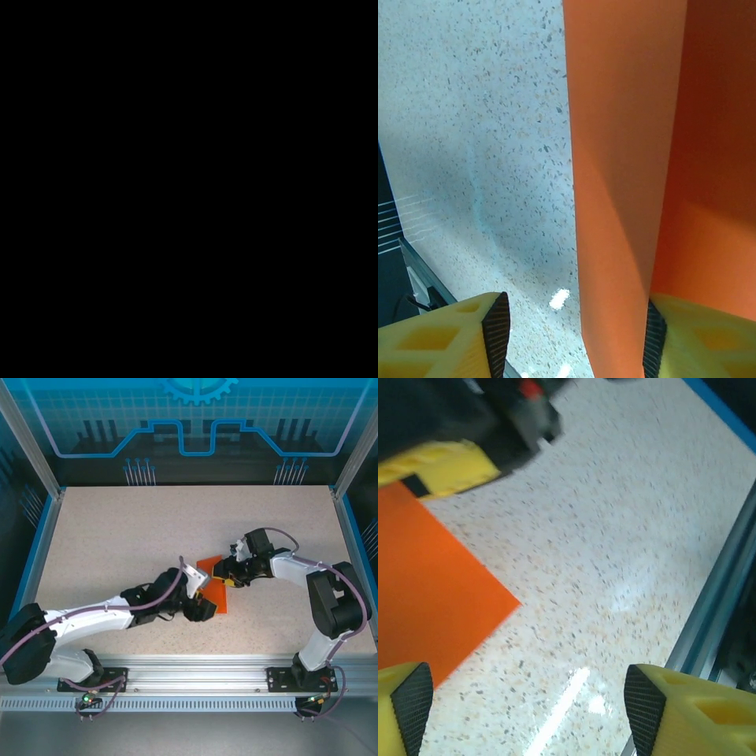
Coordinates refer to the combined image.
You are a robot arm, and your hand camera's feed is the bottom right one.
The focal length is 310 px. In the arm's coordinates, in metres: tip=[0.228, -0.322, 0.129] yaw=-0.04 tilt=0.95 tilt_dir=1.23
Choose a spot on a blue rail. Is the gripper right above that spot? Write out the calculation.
Blue rail: pixel (721, 599)
Going straight down, the gripper lands at: (455, 690)
Offset right in the picture ≈ 0.264 m
Offset up in the picture ≈ 0.093 m
Picture right, in the arm's axes = (cos(yaw), sin(yaw)) = (cos(-0.04), sin(-0.04)) = (0.999, -0.040)
Picture up, in the arm's axes = (-sin(yaw), cos(yaw)) = (0.040, 0.999)
Move = offset right · picture right + offset up · picture up = 0.264 · (0.999, -0.040) + 0.093 · (0.040, 0.999) = (0.267, 0.082) m
Target = tip + move = (0.228, -0.322) + (0.267, 0.082) = (0.495, -0.240) m
Length of the move = √(0.267² + 0.082²) = 0.279 m
Lined up (within 0.02 m)? 0.279 ≥ 0.02, so no
